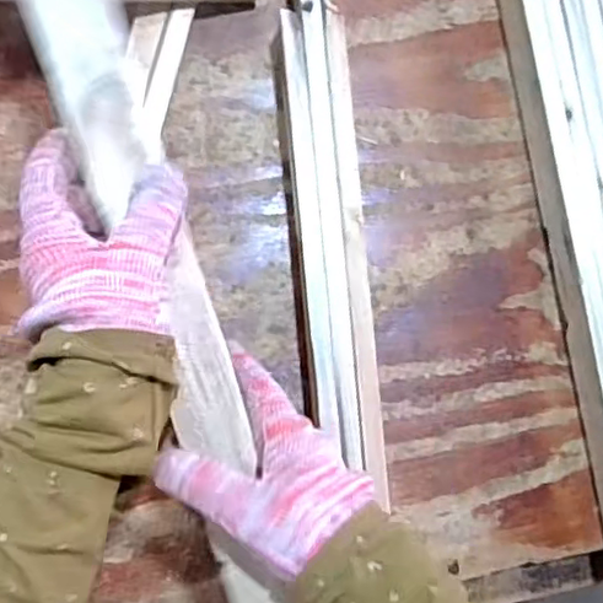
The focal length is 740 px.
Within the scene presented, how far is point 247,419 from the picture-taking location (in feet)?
1.30

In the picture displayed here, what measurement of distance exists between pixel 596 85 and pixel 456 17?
124 millimetres

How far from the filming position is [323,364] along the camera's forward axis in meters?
0.52

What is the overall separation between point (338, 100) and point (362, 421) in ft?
0.77

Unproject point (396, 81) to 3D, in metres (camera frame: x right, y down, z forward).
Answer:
(0.076, -0.175, 0.600)

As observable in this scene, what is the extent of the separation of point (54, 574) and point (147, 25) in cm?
39.8

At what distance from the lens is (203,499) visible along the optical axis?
14.14 inches

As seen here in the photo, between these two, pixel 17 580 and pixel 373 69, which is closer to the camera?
pixel 17 580

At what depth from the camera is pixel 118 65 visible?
0.40 m

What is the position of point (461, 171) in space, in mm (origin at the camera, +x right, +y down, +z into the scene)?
(127, -103, 591)

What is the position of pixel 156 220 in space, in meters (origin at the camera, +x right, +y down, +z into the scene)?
(-0.072, -0.040, 0.375)

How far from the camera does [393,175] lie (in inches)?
23.15

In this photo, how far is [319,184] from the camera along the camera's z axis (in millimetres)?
536

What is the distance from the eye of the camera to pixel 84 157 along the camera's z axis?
0.40 meters

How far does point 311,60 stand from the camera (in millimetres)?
548

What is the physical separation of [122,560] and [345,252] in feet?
0.90

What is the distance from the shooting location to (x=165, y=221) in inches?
14.81

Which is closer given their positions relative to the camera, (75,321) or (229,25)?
(75,321)

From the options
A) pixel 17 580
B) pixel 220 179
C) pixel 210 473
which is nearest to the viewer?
pixel 17 580

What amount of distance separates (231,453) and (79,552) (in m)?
0.09

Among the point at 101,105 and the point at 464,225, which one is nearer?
the point at 101,105

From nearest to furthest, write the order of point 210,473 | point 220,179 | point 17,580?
point 17,580 → point 210,473 → point 220,179

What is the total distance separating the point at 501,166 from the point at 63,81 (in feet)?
1.15
